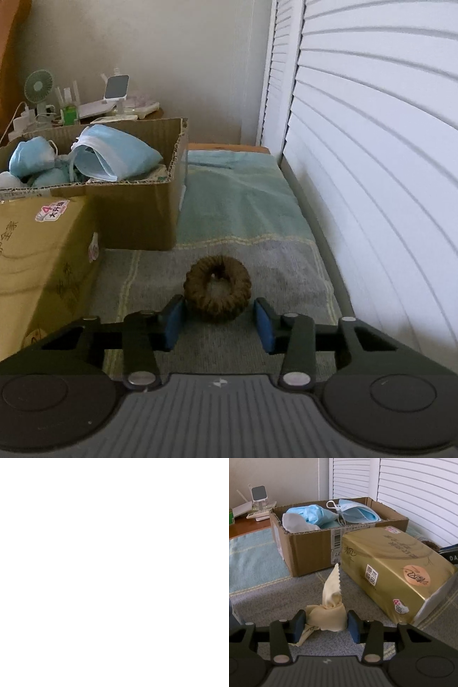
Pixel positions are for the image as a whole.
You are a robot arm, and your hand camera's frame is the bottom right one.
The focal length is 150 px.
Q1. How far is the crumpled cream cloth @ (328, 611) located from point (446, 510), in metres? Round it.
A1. 0.37 metres

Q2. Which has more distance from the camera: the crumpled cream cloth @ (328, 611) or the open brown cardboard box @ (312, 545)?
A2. the open brown cardboard box

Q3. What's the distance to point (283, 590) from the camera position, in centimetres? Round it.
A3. 19 centimetres

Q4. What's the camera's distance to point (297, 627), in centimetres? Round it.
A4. 10 centimetres

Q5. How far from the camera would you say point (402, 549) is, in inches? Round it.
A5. 7 inches

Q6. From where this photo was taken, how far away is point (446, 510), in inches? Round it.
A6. 12 inches

